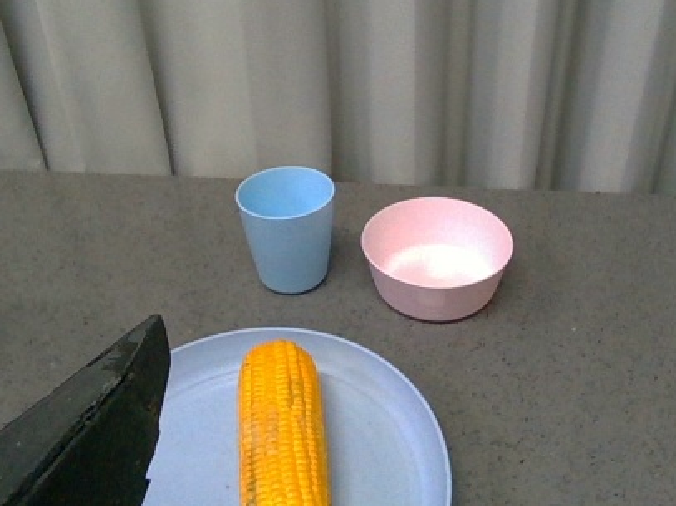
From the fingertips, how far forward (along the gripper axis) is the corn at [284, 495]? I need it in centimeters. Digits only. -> 12.8
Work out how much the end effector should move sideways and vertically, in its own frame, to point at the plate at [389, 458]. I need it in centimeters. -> right by 0.1, down by 26.6
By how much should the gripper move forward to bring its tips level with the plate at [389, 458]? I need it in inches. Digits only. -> 7.1
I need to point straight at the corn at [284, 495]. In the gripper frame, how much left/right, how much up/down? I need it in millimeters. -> left by 52, down by 227
